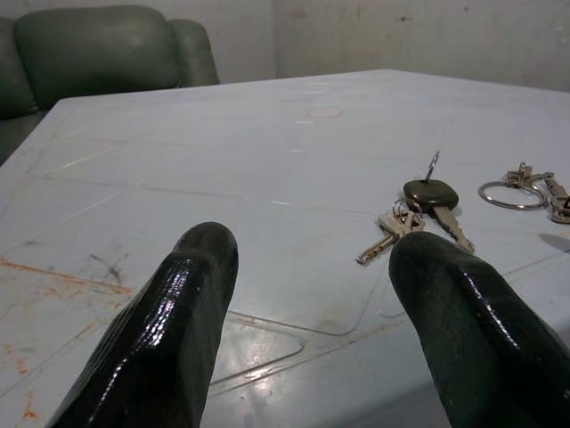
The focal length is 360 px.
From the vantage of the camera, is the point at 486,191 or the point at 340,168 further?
the point at 340,168

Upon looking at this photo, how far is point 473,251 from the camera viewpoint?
211mm

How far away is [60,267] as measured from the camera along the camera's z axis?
214 mm

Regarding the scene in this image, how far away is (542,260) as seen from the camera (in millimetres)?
198

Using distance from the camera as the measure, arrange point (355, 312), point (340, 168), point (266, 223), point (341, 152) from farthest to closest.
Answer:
point (341, 152)
point (340, 168)
point (266, 223)
point (355, 312)

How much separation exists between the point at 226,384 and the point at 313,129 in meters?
0.357

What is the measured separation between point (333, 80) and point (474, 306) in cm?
81.5

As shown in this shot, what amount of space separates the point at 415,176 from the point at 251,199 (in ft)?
0.450

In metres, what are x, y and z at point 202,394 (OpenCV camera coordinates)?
(-0.018, 0.038, 0.075)

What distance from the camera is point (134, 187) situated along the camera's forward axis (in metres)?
0.315

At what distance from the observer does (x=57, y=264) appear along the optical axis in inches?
8.55

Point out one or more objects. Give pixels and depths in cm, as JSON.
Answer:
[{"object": "black-fob keys", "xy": [419, 209], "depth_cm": 25.0}]

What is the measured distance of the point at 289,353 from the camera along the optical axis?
0.152 m

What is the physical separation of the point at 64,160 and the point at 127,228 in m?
0.207

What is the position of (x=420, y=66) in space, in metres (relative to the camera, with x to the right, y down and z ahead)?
(0.362, -0.398, 0.990)

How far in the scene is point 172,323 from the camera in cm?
6.1

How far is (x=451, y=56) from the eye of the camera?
2.977 feet
